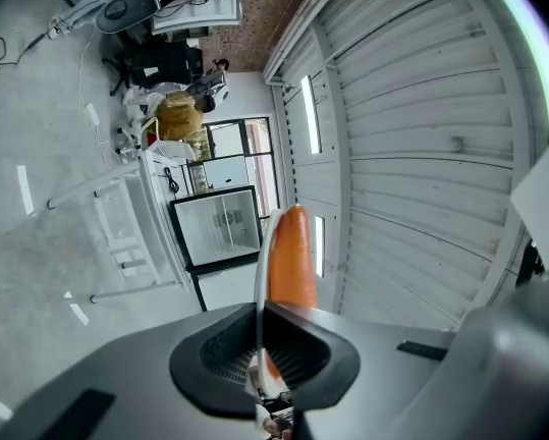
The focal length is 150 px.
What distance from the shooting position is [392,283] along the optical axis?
5.629ft

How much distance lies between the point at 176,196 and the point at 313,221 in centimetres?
293.3

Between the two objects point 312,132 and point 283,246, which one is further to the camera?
point 312,132

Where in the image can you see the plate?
[261,275]

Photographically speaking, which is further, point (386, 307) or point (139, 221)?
point (386, 307)

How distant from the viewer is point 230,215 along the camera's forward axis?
3.291 ft

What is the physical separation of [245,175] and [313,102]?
196.5cm

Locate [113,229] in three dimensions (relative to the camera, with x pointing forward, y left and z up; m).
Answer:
(0.933, 1.404, -0.069)

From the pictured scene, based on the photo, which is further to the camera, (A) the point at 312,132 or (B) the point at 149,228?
(A) the point at 312,132

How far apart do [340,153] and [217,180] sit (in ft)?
7.834

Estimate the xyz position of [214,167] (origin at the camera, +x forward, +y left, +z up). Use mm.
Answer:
(3005, 1245, 1122)

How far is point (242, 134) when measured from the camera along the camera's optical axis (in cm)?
342.7

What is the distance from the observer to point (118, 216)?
0.906 metres

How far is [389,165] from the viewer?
153.2cm

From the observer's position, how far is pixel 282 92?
3.138 metres

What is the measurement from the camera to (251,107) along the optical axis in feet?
10.304

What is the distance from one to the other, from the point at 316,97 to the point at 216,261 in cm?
291.6

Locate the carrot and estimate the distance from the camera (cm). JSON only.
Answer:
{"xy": [289, 260], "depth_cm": 12.2}

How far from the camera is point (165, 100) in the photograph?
1.233 meters
